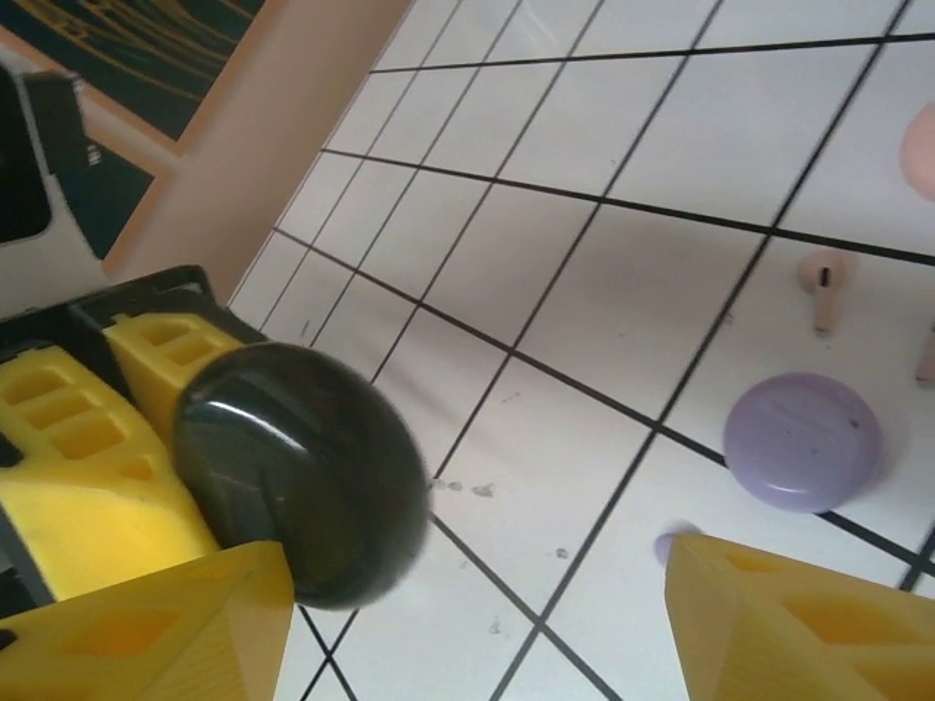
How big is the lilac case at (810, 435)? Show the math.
Real span ≈ 4.8 cm
Endpoints: (752, 494), (854, 392)
Span in pixels = √((854 − 752)² + (494 − 392)²) = 144 px
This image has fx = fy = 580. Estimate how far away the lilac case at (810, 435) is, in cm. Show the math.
Distance = focal length × real span / span in pixels = 580 × 4.8 / 144 = 19.3 cm
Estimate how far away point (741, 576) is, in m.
0.07
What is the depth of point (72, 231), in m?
0.15
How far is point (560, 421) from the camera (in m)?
0.28
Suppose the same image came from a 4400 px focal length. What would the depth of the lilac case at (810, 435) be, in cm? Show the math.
Distance = focal length × real span / span in pixels = 4400 × 4.8 / 144 = 146.7 cm
